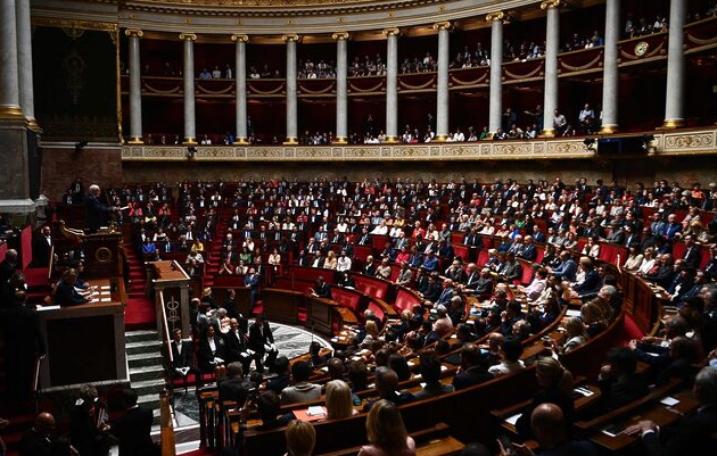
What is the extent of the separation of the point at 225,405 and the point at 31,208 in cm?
943

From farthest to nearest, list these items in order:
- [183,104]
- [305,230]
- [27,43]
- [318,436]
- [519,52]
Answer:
[183,104], [519,52], [305,230], [27,43], [318,436]

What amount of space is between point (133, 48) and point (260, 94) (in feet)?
21.2

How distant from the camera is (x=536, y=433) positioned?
3.35 metres

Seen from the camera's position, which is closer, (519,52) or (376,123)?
(519,52)

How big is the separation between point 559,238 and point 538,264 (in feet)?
8.96

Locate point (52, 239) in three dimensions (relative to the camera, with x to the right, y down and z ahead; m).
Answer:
(-6.43, 0.24, 12.81)

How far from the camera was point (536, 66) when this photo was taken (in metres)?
25.8

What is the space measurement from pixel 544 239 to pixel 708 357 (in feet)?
33.7

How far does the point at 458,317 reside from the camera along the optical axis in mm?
11112

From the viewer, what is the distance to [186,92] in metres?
31.1

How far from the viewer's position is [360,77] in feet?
102

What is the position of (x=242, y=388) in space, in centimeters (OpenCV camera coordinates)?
(-118, 164, 622)

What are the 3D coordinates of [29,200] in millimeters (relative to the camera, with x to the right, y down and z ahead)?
(-7287, -604, 13459)

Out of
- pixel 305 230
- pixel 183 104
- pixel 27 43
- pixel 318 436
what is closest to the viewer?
pixel 318 436

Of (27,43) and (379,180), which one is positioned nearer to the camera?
(27,43)

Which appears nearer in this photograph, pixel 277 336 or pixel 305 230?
pixel 277 336

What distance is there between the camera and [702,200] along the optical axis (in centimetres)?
1572

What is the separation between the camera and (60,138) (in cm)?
2473

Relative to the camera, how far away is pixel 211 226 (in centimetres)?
2210

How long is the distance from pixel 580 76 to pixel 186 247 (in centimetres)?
1708

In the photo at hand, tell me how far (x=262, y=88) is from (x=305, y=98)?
91.4 inches

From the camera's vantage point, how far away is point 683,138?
1899cm
